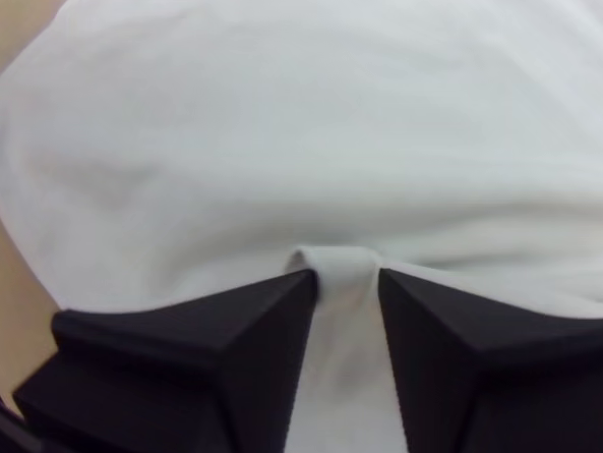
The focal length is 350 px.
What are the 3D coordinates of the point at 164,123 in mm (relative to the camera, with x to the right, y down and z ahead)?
(-62, -43, 142)

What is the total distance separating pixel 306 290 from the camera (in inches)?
4.17

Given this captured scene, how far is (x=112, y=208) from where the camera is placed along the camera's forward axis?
14.1 cm

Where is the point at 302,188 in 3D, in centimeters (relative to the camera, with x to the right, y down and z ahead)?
(0.0, -1.5, 13.6)

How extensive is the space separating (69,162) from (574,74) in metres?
0.27

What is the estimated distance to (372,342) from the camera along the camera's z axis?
0.13 metres

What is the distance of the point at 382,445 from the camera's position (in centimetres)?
12.8

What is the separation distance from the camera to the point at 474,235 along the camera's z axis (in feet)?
0.43

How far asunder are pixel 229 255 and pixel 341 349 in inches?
2.25

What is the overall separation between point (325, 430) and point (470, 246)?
9.8 centimetres

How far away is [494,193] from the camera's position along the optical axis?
5.15 inches

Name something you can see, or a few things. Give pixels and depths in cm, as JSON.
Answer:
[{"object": "shirt", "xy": [269, 106], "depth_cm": 13.9}]

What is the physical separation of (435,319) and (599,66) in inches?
7.53

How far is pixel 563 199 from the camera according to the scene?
5.04 inches

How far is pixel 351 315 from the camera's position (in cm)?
13.0
